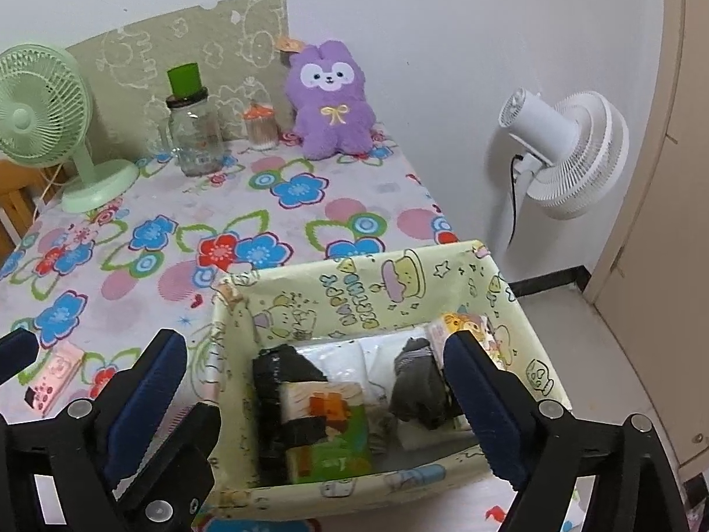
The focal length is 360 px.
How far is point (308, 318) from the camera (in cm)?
26.9
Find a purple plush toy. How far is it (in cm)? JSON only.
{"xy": [324, 86], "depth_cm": 55.4}
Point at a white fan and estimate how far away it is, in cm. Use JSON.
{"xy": [577, 138], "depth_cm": 54.1}
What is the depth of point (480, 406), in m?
0.083
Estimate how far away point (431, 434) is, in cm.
20.4
